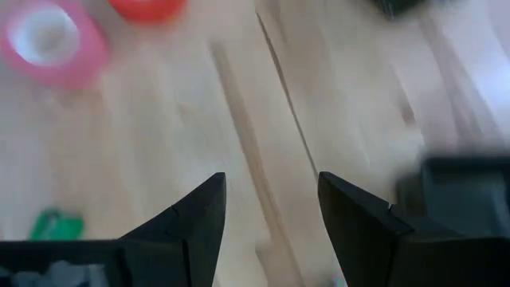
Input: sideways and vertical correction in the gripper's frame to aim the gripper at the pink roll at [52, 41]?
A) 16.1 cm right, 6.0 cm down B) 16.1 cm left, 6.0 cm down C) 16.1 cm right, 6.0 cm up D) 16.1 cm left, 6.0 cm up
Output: D)
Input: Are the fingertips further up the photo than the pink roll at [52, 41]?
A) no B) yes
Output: A)
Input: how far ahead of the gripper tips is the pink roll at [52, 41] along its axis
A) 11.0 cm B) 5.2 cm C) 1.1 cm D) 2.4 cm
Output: A)
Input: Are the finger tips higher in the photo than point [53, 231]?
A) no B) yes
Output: B)
